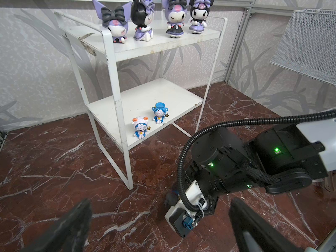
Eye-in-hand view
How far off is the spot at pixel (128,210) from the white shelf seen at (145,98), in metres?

0.291

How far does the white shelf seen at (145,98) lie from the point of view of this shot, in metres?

0.431

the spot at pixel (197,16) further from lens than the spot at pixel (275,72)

no

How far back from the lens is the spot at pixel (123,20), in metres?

0.188

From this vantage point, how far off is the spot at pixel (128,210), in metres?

0.358

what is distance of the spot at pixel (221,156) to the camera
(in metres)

0.207

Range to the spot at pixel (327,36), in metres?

0.559

